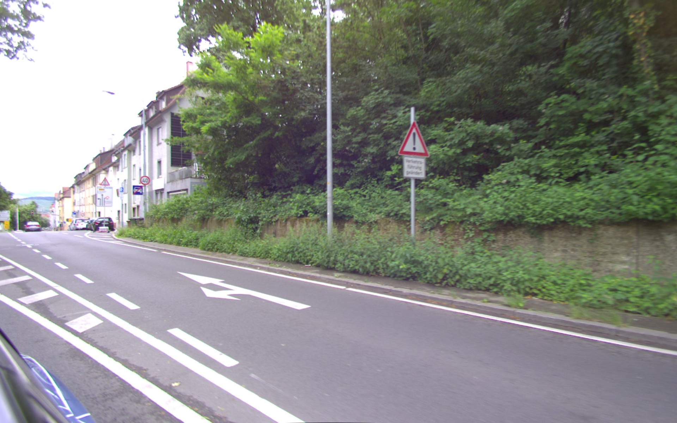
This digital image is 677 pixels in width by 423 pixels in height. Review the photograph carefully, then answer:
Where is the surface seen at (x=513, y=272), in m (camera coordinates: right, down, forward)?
(2.96, 0.99, 5.77)

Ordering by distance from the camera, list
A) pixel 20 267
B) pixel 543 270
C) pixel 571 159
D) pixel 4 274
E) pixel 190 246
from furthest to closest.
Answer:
pixel 190 246 > pixel 20 267 > pixel 4 274 > pixel 571 159 > pixel 543 270

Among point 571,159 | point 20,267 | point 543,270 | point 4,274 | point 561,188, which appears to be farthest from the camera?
point 20,267

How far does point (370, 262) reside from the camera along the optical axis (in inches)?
310

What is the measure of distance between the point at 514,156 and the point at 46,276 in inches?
471

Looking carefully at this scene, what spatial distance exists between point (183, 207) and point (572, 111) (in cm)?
1678

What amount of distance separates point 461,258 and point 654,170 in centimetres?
320

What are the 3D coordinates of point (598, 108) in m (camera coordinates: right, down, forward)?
(5.35, -1.99, 7.10)

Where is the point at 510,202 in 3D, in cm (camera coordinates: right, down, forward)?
(398, -17, 790)

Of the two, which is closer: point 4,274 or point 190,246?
point 4,274

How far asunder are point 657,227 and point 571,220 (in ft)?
3.65

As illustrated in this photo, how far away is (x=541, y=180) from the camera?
7509mm

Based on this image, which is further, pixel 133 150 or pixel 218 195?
pixel 133 150

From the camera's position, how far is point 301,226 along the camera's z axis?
36.8 ft

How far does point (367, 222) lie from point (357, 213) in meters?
0.55

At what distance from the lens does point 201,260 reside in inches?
441

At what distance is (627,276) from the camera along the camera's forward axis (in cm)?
558

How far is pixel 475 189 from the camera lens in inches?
345

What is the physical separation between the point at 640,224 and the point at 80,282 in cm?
1074

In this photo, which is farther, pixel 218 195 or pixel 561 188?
pixel 218 195

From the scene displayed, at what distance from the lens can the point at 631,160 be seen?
649 cm

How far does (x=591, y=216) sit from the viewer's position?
19.6ft

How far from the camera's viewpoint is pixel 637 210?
5.61 meters
